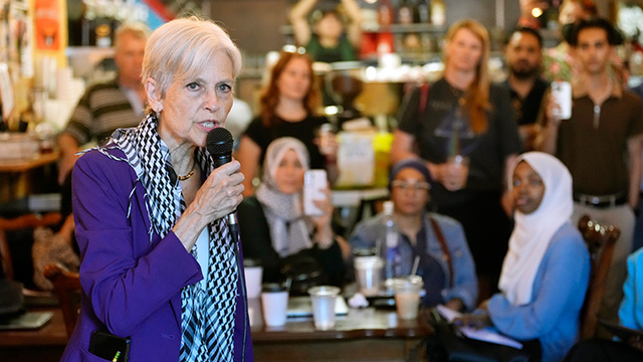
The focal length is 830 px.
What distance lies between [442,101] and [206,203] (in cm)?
274

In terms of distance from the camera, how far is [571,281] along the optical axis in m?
2.98

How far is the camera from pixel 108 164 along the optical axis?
1.65m

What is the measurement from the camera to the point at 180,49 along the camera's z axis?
1646 millimetres

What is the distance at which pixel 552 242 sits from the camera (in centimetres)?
307

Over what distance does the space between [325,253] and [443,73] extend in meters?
1.17

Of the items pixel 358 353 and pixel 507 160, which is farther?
pixel 507 160

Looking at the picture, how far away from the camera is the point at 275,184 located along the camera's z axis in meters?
3.95

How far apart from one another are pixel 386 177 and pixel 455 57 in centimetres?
120

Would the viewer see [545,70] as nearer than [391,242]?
No

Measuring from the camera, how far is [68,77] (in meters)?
5.87

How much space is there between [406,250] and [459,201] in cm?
58

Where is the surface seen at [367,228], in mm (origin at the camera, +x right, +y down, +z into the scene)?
(213, 222, 3875)

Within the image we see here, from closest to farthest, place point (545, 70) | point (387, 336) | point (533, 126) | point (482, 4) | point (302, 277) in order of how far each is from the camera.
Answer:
point (387, 336), point (302, 277), point (533, 126), point (545, 70), point (482, 4)

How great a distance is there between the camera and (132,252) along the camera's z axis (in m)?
1.63

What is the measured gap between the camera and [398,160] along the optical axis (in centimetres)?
420

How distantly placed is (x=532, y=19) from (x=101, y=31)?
3155mm

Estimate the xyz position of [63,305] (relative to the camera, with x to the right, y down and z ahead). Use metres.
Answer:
(-0.80, 0.39, 2.60)

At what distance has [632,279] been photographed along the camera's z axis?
2.86 metres

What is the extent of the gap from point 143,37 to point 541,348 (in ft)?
9.16

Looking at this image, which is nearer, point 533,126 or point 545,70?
point 533,126

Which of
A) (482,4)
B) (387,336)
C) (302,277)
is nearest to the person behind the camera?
(387,336)

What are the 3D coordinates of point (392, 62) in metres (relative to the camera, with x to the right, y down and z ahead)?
(0.67, -1.12, 7.87)
